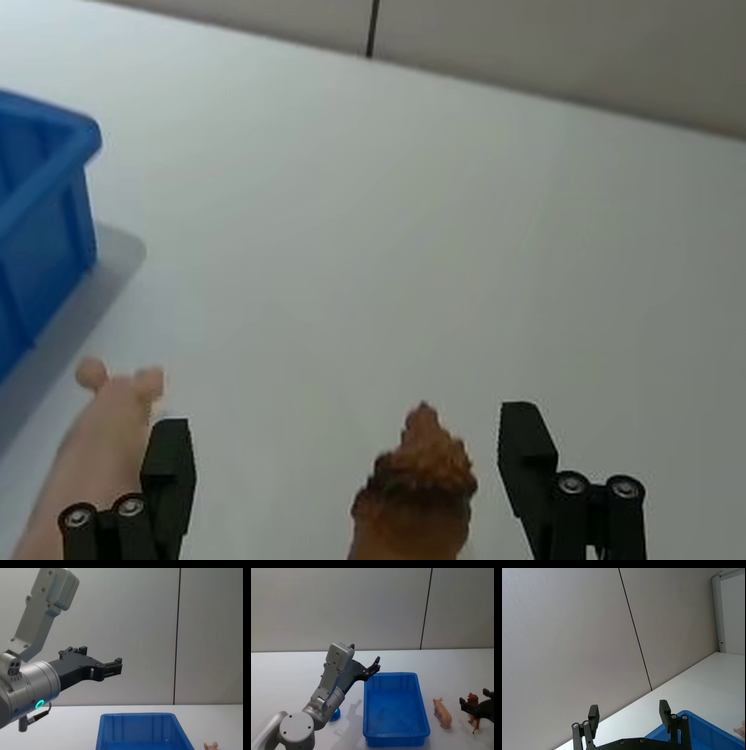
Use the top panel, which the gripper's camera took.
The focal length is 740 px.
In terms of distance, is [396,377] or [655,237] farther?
[655,237]

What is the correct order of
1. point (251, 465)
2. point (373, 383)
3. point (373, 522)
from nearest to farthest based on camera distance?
point (373, 522) → point (251, 465) → point (373, 383)

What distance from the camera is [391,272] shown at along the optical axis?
35.3 cm

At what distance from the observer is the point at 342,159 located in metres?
0.41

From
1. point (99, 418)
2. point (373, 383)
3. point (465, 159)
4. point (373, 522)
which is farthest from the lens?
point (465, 159)

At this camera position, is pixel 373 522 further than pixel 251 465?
No

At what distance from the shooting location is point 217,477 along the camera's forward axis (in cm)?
26.8

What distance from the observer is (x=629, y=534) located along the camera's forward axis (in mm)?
145

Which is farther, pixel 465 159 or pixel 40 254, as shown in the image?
pixel 465 159

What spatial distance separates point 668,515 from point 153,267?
23.9 centimetres

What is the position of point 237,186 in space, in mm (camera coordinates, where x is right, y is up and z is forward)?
(-73, 50, 387)

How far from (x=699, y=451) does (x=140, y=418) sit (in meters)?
0.22

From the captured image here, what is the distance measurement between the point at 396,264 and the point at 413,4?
0.21 metres

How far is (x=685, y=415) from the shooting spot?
31.3 centimetres

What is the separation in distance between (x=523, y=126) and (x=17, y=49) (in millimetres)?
330

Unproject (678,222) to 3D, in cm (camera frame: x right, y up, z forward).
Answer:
(16.3, 3.1, 40.3)

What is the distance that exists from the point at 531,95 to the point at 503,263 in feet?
0.54

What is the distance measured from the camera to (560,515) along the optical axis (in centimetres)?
14.9

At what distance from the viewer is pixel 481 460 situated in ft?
0.94

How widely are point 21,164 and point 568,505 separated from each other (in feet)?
0.89

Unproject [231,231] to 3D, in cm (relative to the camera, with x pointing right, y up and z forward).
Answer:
(-7.1, 2.4, 36.2)

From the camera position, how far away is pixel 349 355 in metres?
0.32

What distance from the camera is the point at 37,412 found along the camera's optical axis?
277 millimetres
